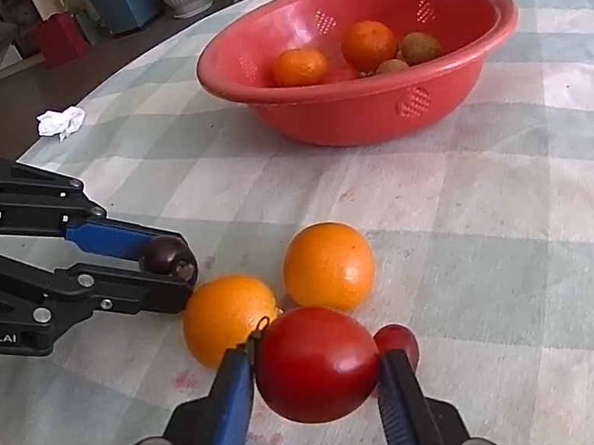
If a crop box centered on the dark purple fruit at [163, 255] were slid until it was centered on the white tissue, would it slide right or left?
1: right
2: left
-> 2
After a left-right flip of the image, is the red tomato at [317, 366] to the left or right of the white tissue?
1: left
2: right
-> 1
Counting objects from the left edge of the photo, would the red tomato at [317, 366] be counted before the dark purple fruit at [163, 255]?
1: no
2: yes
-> 1
